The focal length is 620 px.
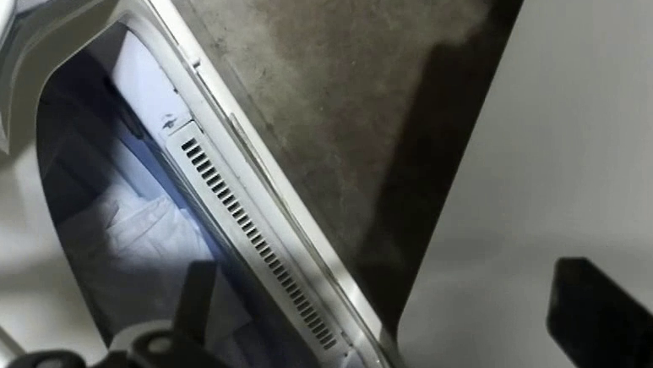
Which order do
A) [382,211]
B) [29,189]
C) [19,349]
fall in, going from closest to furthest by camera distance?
[19,349] → [29,189] → [382,211]

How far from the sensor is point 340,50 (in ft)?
3.500

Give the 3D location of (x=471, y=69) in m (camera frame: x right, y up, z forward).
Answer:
(0.252, 0.200, 1.123)

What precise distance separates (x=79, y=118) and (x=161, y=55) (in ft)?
0.670

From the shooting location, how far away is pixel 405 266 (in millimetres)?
1213

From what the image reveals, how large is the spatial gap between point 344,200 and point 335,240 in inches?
3.20

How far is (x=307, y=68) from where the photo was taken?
1066mm

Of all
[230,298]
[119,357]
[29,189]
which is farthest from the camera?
[230,298]

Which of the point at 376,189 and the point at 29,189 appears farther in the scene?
the point at 376,189

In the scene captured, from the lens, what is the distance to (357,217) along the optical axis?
45.84 inches

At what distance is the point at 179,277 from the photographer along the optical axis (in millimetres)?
813

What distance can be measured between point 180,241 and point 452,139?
57.0 centimetres

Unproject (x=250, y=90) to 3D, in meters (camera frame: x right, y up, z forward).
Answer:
(-0.131, 0.160, 1.057)

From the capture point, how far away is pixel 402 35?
1081 mm

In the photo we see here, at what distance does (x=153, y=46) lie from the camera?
0.562 metres

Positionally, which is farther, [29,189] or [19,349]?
[29,189]

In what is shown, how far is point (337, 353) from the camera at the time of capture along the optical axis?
2.316 ft

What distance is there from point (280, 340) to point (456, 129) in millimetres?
574

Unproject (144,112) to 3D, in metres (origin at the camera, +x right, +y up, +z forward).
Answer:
(-0.175, 0.069, 0.583)

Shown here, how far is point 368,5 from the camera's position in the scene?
1.054 m

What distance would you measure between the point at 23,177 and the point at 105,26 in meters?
0.215

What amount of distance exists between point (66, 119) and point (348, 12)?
52.9 centimetres

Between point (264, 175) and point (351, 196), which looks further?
point (351, 196)
